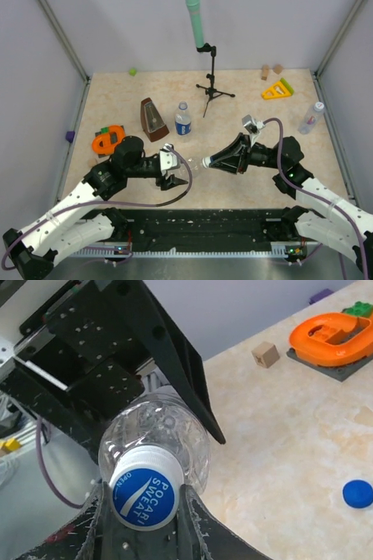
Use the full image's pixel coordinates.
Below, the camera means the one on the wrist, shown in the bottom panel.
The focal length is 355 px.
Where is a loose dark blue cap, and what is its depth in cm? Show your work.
Location: (359, 494)
Edge pixels: (358, 479), (358, 508)
Size in pixels = 508 − 479 = 29 px
Physical size ≈ 3.2 cm
Distance = focal length × physical size ÷ size in pixels = 355 × 3.2 ÷ 29 = 39.2 cm
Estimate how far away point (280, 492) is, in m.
0.441
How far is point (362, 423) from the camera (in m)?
0.445
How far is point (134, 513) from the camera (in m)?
0.139
